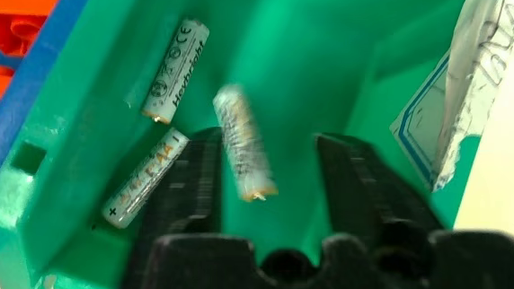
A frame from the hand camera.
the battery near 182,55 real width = 0.5 inches
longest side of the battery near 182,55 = 1.8 inches
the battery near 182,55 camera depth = 6.0 inches
